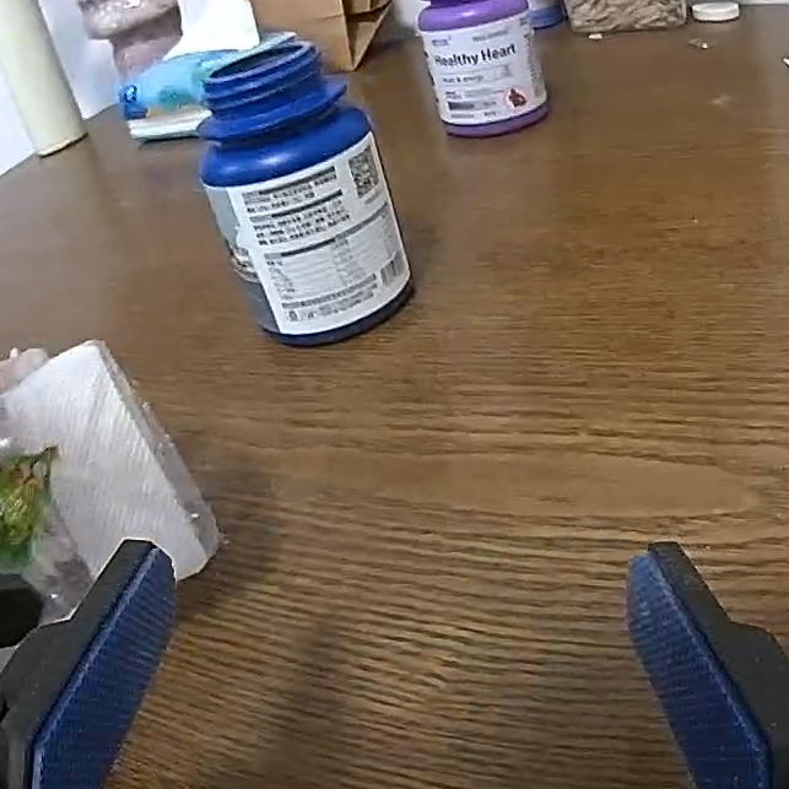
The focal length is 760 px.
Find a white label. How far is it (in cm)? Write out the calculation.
Position in the image: (313, 237)
Opposite edges: (237, 270), (395, 218)
Size in the image = √((395 - 237)² + (270 - 218)²) = 166 px
Physical size ≈ 5.8 cm
Distance = focal length · physical size / size in the image = 760 · 5.8 / 166 = 26.6 cm
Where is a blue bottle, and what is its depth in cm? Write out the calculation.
Position in the image: (292, 176)
Opposite edges: (217, 222), (382, 167)
Size in the image = √((382 - 217)² + (222 - 167)²) = 174 px
Physical size ≈ 5.9 cm
Distance = focal length · physical size / size in the image = 760 · 5.9 / 174 = 25.8 cm
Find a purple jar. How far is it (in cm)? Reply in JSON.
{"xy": [484, 65], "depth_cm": 38.5}
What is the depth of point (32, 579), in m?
0.14
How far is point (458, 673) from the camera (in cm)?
15.2
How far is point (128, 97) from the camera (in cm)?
59.3
